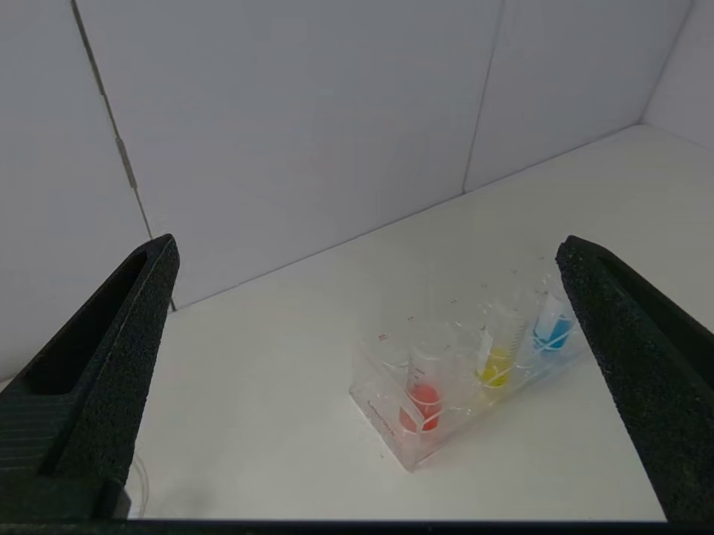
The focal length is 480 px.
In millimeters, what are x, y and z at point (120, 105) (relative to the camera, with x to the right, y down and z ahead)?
(-174, -119, 340)

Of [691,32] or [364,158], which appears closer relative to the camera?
[364,158]

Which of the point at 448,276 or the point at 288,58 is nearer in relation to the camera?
the point at 288,58

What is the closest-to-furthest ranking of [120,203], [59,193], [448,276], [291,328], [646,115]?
1. [59,193]
2. [120,203]
3. [291,328]
4. [448,276]
5. [646,115]

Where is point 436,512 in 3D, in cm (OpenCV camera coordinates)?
(5.8, 18.2, 36.0)

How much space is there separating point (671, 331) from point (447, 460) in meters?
0.33

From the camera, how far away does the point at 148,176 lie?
0.39 metres

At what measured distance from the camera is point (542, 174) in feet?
2.27

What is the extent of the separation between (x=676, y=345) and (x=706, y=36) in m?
0.83

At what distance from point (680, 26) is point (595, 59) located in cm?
18.8

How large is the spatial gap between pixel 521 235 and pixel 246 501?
42.8cm

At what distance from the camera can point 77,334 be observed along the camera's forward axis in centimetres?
8.3

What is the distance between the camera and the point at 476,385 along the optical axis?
0.40 meters

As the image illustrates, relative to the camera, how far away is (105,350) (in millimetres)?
80

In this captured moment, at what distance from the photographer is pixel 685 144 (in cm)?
76.4

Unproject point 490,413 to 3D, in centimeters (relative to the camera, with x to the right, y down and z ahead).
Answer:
(11.5, 12.6, 42.1)

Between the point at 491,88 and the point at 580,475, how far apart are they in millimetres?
415

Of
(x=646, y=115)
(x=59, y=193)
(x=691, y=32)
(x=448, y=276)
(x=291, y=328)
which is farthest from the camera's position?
(x=646, y=115)

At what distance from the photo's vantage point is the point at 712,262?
22.36 inches

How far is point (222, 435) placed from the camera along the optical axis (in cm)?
39.7

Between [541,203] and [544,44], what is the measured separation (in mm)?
194

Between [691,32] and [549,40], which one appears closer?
[549,40]

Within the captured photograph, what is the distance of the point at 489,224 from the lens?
611 millimetres
